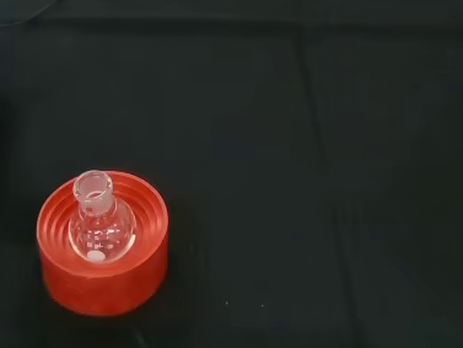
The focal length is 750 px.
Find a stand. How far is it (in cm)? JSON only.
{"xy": [103, 292], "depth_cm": 52.2}
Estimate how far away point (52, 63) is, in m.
0.737
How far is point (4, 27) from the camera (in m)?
0.773
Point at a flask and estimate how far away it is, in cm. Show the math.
Position in the image: (101, 220)
Edges: (71, 217), (134, 217)
Span in pixels = 134 − 71 = 63 px
Real span ≈ 4.5 cm
Depth = focal length × real span / span in pixels = 750 × 4.5 / 63 = 53.6 cm
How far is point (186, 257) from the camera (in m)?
0.580
